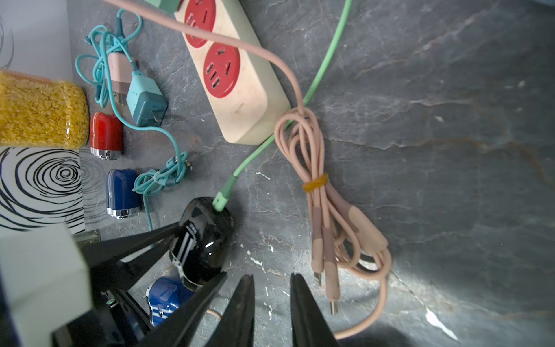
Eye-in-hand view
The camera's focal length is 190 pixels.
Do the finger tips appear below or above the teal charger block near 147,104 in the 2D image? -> below
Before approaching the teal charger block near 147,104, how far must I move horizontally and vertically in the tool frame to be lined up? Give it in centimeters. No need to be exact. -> left 14 cm and up 5 cm
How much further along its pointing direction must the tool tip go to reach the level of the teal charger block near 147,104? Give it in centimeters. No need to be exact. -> 17 cm
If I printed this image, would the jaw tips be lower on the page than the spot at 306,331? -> no
